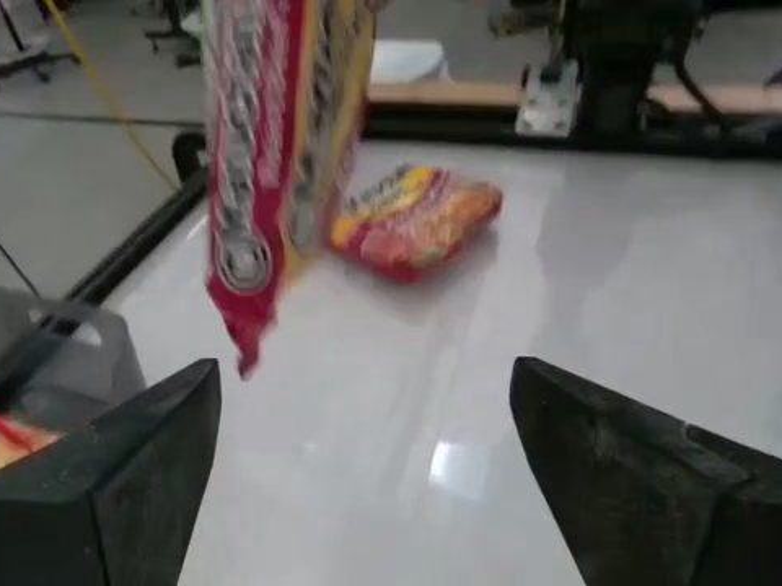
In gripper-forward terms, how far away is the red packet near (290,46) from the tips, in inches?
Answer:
1.5 in
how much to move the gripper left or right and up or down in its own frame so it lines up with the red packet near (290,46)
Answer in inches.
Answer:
0.7 in to the left and 2.7 in up
